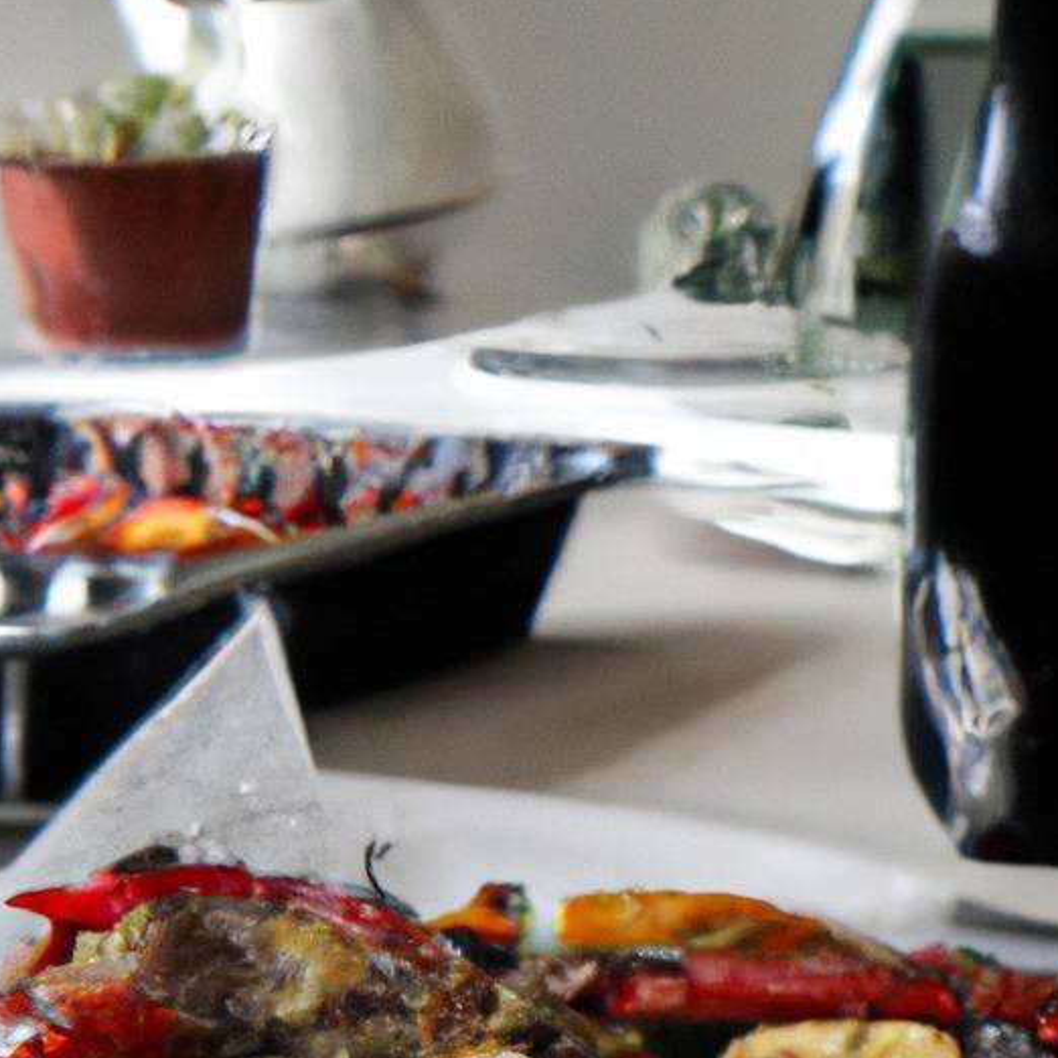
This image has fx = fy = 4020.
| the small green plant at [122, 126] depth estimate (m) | 1.25 |
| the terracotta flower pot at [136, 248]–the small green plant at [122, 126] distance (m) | 0.05 |
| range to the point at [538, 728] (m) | 0.97 |
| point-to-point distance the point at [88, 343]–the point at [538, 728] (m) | 0.42 |
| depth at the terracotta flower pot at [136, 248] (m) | 1.30 |
